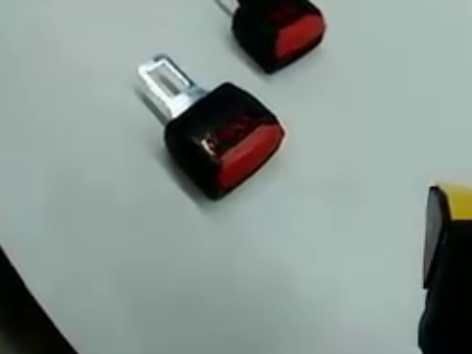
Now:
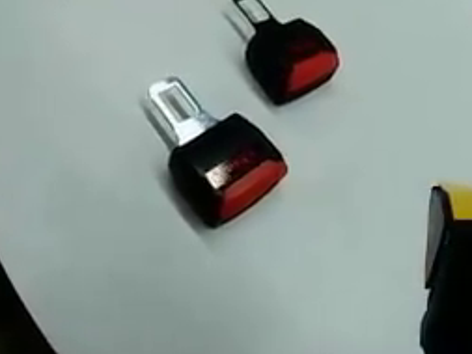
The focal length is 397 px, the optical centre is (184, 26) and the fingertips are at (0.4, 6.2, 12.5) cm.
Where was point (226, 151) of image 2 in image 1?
[220, 119]
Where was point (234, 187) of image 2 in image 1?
[231, 153]
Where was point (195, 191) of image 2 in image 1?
[192, 162]
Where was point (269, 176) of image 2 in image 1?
[266, 141]
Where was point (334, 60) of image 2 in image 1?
[321, 24]
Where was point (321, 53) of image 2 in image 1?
[306, 17]
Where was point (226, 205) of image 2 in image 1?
[225, 173]
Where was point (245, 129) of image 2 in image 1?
[237, 97]
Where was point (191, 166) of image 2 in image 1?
[186, 138]
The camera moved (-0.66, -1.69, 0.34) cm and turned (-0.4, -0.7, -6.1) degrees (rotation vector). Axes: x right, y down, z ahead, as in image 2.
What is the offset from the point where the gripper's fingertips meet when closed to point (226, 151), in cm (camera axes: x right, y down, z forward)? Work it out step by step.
Match in image 1: (220, 119)
Lens distortion: too large to triangulate
Depth ≈ 19.6 cm
Right of the camera ≈ 2.1 cm
Down from the camera ≈ 6.4 cm
Offset = (right, down, depth) - fingertips = (2.1, 6.4, 19.6) - (0.4, 6.2, 12.5) = (1.7, 0.2, 7.1) cm
Between the fingers? no
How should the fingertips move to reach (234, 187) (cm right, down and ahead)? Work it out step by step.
Match in image 1: (231, 153)
Lens distortion: too large to triangulate
Depth ≈ 18.5 cm
Right of the camera ≈ 2.4 cm
Down from the camera ≈ 8.0 cm
Offset = (right, down, depth) - fingertips = (2.4, 8.0, 18.5) - (0.4, 6.2, 12.5) = (2.0, 1.8, 6.0) cm
Between the fingers? no
